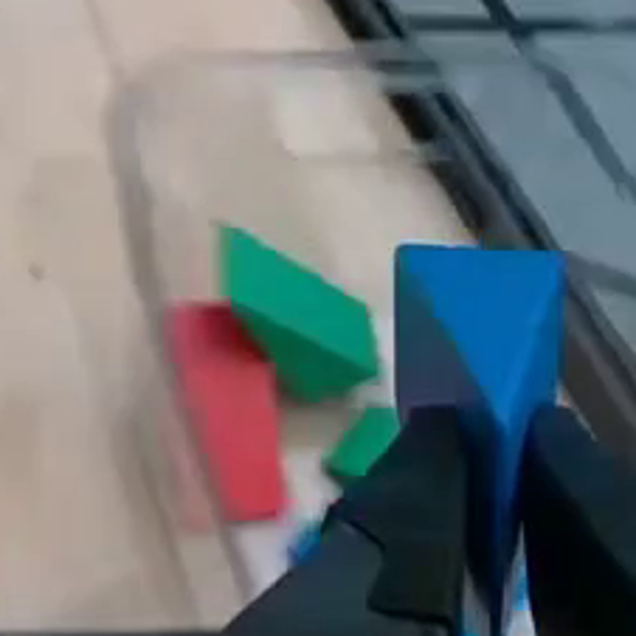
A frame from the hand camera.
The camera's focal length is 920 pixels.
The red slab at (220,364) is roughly 24 millimeters across.
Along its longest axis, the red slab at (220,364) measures 64 millimeters.
